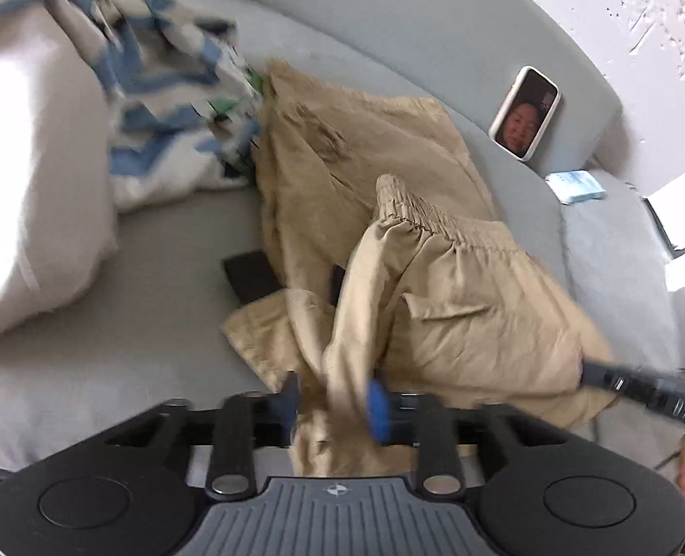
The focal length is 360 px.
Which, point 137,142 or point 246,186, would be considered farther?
point 246,186

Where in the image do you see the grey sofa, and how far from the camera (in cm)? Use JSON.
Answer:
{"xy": [407, 29], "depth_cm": 45.9}

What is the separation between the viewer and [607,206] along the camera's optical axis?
53.2 cm

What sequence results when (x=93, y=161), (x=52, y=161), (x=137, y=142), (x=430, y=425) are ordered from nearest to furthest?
(x=430, y=425), (x=52, y=161), (x=93, y=161), (x=137, y=142)

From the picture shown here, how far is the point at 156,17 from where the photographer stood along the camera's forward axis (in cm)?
19.0

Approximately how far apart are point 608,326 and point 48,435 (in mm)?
584

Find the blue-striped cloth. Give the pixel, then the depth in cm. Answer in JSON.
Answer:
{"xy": [164, 112], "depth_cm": 19.9}

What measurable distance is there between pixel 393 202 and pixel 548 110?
52.4 cm

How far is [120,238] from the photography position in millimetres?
167

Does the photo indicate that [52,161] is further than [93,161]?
No

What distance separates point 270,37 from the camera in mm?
357

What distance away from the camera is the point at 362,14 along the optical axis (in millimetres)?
448

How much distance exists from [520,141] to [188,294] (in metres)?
0.570

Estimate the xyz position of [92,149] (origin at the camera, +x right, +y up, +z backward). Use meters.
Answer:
(-0.112, 0.059, -0.127)

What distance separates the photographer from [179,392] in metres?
0.149

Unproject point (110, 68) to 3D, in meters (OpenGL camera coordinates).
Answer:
(-0.125, 0.115, -0.141)

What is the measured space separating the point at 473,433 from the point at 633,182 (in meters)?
0.990

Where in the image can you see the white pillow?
(28, 185)

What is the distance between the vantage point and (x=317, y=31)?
0.421 metres

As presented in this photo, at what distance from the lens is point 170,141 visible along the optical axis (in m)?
0.196

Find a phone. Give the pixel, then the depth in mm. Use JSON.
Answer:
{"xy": [525, 113], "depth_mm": 502}
